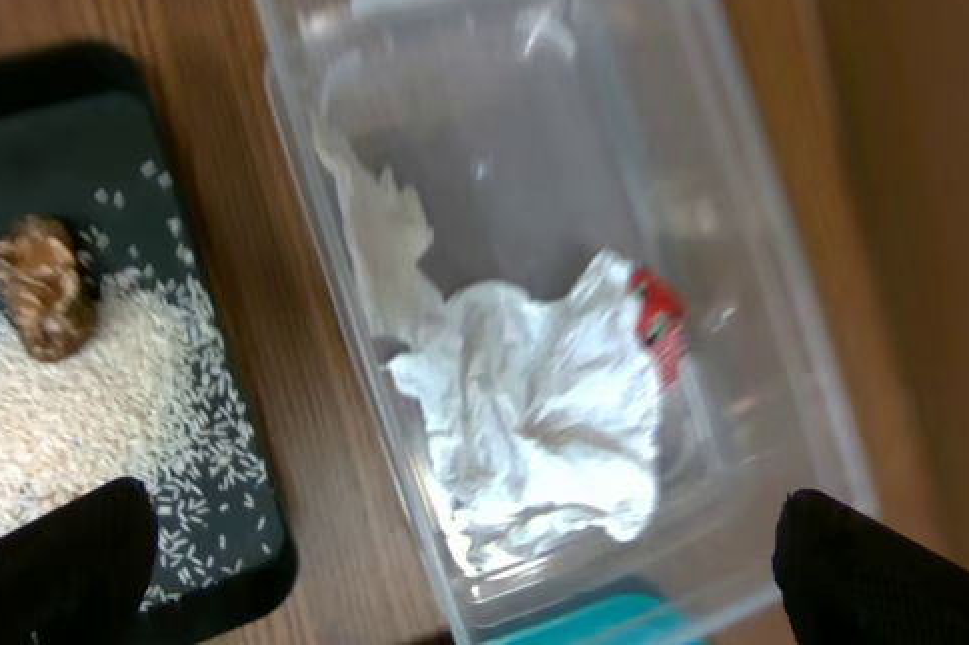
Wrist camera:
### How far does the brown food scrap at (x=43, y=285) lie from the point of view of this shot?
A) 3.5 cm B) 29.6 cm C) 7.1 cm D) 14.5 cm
B

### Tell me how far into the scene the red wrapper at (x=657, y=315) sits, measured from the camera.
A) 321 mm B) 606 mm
A

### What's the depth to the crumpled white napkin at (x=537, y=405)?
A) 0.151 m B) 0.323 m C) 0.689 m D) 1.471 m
B

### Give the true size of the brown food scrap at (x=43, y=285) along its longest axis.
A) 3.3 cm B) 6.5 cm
B

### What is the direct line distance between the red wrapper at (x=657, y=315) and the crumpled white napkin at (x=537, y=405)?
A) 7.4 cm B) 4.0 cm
A

